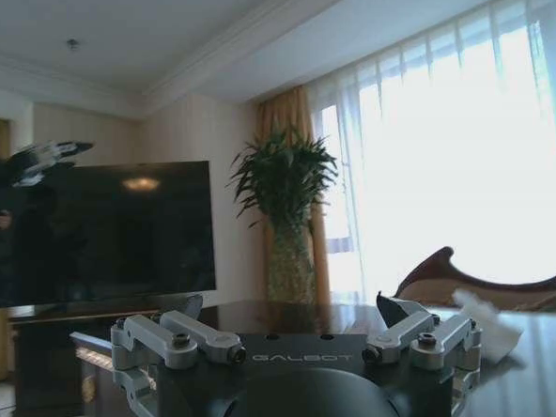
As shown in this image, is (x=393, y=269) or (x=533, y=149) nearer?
(x=533, y=149)

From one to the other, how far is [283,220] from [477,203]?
1.18m

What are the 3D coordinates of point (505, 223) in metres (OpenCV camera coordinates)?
(1.310, 0.084, 2.114)

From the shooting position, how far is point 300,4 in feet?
6.93

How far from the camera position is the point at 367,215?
8.905ft

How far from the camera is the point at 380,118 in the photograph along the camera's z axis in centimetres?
268.0

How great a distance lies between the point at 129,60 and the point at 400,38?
1.93m

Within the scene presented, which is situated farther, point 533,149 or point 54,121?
point 54,121

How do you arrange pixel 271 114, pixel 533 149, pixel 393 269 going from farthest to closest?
pixel 271 114 → pixel 393 269 → pixel 533 149

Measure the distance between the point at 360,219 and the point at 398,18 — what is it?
133.3 cm

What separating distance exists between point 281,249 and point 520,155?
4.867 ft

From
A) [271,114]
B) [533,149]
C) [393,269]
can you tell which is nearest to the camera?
[533,149]

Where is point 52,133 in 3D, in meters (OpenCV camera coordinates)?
(-1.772, -0.586, 2.855)

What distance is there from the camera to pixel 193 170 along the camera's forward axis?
2586 mm

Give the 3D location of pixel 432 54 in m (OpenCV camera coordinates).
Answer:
(1.016, -1.017, 2.442)

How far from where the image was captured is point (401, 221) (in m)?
2.54

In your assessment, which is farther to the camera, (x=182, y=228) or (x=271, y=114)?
(x=271, y=114)

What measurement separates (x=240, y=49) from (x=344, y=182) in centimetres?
121.6

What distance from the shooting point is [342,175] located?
9.436 feet

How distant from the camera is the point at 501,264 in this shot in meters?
2.12

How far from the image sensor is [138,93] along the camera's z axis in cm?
326.4

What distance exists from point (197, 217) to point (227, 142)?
0.80 m

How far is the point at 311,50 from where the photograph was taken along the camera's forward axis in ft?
7.99
